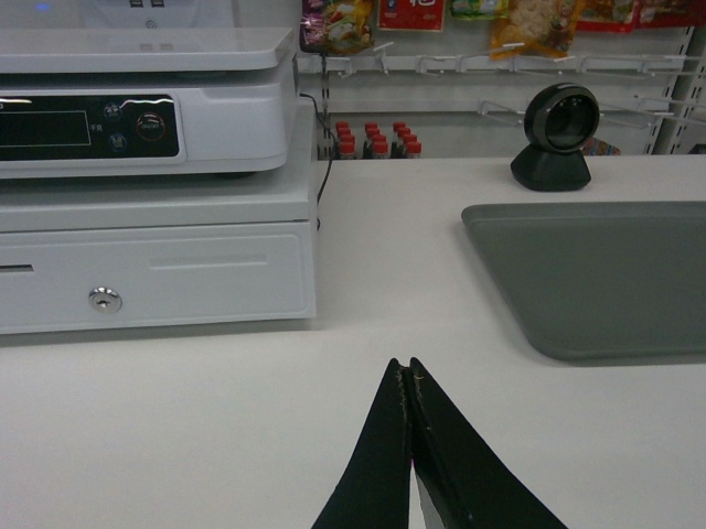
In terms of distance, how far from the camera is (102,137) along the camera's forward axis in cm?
26.5

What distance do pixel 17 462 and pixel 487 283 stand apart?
14.33 inches

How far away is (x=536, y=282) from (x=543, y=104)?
0.30 meters

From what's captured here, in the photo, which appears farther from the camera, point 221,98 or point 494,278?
point 494,278

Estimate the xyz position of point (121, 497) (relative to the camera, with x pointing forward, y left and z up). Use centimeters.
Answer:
(23.2, 12.5, -11.9)

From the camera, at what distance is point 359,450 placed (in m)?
0.07

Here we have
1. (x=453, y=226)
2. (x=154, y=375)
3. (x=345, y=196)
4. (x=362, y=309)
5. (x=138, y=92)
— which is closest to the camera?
(x=138, y=92)

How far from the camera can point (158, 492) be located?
234mm

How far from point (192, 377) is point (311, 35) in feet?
3.12

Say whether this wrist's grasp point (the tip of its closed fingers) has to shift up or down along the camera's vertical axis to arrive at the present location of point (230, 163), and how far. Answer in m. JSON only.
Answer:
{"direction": "up", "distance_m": 0.092}

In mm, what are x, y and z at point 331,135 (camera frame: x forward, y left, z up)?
(1165, 75, 360)

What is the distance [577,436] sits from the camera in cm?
26.4

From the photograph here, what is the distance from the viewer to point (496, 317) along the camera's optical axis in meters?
0.36

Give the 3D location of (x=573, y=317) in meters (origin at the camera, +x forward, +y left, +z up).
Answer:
(0.361, -0.174, -0.037)

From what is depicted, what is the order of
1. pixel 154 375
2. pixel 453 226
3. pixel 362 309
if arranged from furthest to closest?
pixel 453 226, pixel 362 309, pixel 154 375

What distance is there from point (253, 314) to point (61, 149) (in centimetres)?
16.0

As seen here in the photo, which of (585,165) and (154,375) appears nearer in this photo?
(154,375)

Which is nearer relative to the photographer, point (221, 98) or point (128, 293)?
point (221, 98)

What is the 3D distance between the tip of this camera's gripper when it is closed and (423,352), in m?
0.24

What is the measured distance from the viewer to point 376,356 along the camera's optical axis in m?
0.33

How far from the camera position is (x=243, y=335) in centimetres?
34.5

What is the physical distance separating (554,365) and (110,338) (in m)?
0.33

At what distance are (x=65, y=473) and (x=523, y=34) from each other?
1.16 meters

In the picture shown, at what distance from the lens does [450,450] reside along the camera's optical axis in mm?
72

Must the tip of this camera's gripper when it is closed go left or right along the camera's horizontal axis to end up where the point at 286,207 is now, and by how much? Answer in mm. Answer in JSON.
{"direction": "left", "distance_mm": 58}

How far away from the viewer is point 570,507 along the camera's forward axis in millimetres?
227

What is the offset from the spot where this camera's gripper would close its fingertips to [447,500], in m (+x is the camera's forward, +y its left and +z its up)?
(-0.031, -0.005, -0.013)
